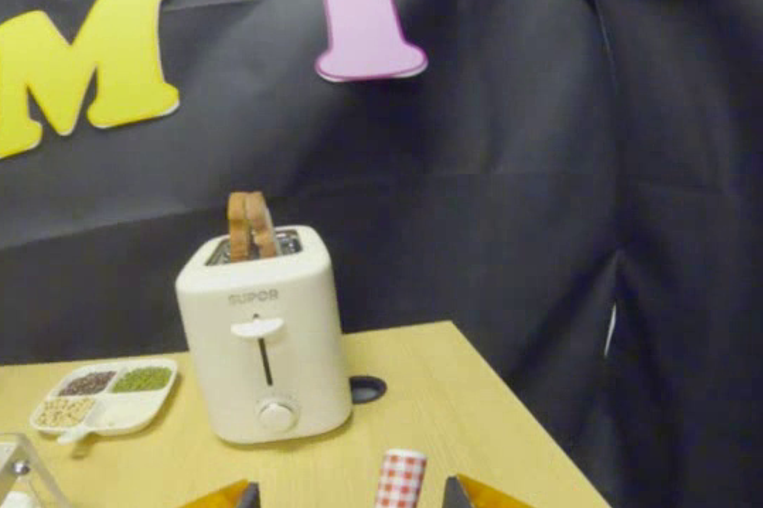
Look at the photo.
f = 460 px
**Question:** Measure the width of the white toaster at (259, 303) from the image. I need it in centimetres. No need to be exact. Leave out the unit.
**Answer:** 12

